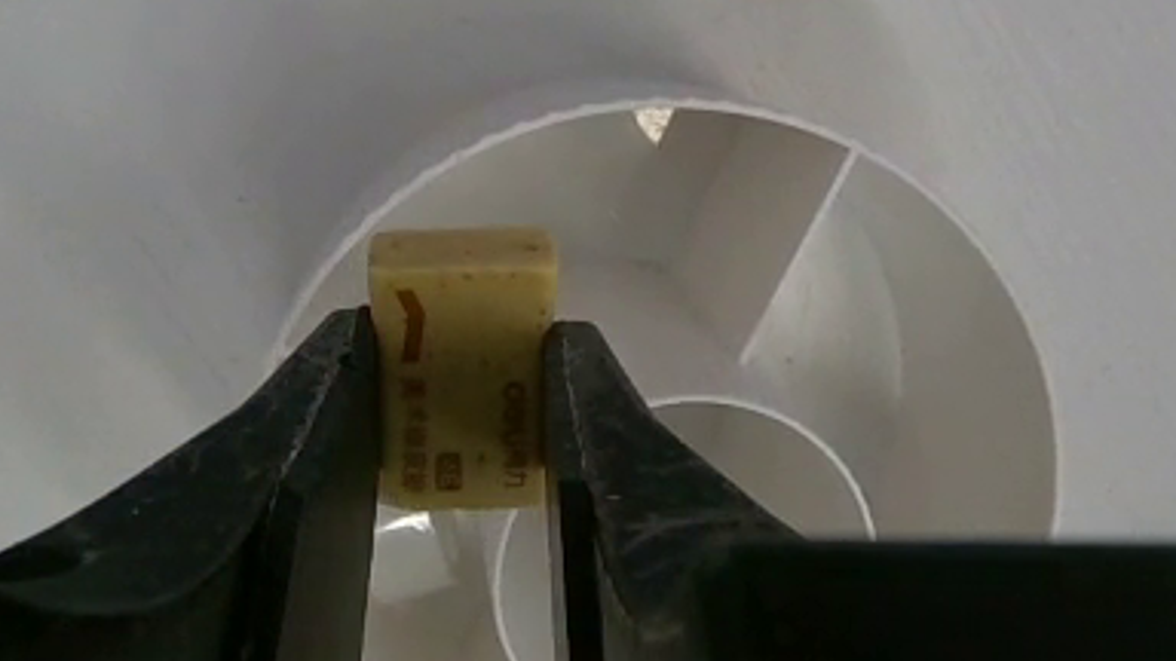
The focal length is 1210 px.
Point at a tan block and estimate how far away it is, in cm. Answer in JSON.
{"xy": [463, 289], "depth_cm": 13.8}
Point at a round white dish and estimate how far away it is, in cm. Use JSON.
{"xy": [966, 356], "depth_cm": 22.9}
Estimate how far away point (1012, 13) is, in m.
0.297
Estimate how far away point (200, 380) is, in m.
0.300
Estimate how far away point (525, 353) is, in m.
0.140
